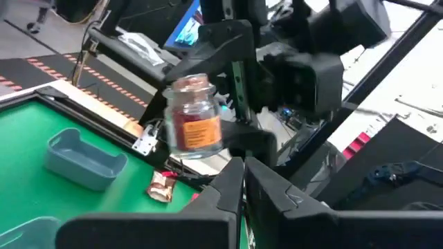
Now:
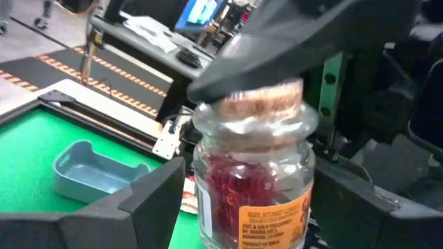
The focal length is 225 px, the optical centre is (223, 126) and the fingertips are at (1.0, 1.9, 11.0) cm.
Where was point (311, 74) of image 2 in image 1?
[231, 78]
